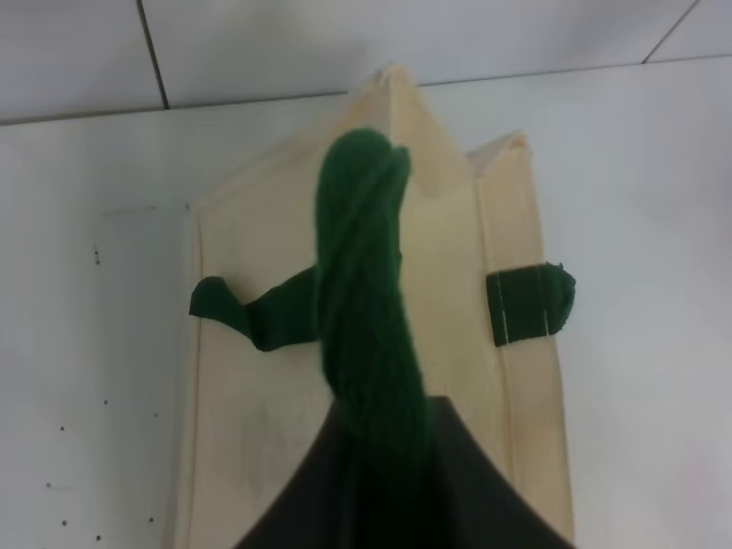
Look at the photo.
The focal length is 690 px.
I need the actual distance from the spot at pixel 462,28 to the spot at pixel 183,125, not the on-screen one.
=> Roughly 21.7 cm in a straight line.
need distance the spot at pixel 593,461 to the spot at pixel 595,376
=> It's about 6.2 cm.
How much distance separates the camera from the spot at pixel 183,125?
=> The camera is 52.3 cm from the spot at pixel 183,125.
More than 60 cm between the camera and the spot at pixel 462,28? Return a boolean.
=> false
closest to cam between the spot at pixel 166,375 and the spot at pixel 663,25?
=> The spot at pixel 166,375.
